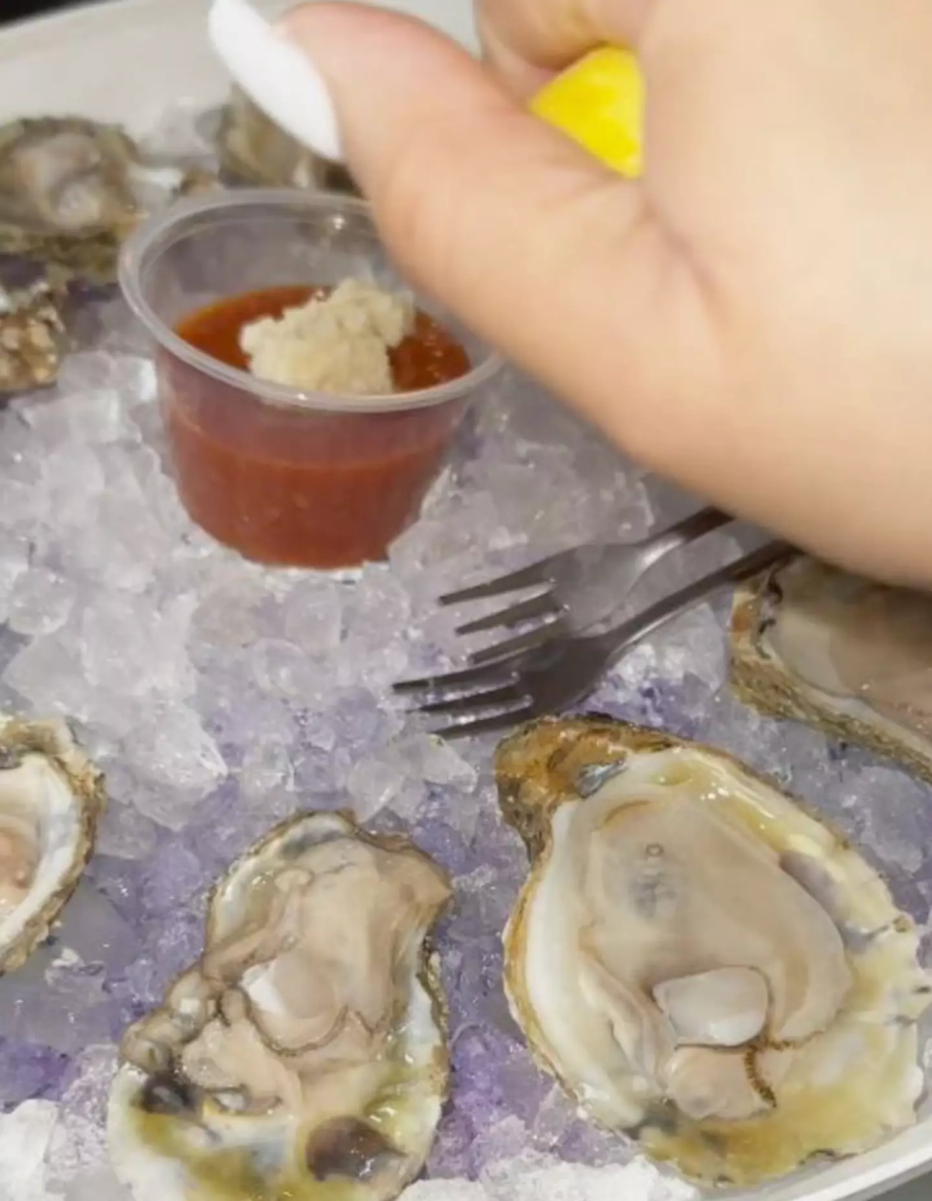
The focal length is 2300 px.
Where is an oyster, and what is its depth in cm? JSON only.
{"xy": [270, 153], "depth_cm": 42.0}
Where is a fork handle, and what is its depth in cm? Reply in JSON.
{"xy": [693, 597], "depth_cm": 37.7}
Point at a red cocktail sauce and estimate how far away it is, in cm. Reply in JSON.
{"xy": [303, 448], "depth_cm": 36.7}
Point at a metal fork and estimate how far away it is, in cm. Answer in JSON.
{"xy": [565, 661], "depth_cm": 36.8}
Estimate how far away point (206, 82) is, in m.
0.439
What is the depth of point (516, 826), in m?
0.347
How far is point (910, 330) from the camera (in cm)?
25.7
